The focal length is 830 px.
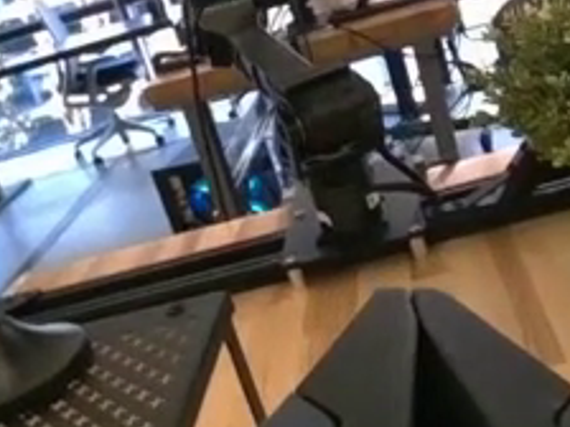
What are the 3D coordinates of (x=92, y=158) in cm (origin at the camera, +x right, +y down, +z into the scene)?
(-110.1, -32.0, 483.4)

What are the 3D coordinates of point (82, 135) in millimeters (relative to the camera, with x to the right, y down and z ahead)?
(-1144, -446, 4765)

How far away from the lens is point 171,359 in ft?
1.20

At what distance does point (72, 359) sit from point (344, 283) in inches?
14.55

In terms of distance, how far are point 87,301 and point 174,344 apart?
46.4 cm

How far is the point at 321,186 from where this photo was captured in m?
0.73

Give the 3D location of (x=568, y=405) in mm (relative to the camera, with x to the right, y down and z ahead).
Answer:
(25, 17, 72)

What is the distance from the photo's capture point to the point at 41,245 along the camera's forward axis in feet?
12.86

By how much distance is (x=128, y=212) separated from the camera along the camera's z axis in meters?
3.96

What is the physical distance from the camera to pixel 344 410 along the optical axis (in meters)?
0.07

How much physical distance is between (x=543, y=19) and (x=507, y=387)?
19.81 inches

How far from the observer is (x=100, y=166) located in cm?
493.2

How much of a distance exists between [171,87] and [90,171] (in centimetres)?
303.2

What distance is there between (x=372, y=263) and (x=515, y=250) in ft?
0.42

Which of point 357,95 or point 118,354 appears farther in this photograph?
point 357,95

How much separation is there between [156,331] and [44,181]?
15.736ft

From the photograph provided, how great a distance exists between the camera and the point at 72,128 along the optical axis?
4.75 m

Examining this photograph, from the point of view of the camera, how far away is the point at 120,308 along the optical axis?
2.567 ft

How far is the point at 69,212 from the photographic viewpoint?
427.5 centimetres
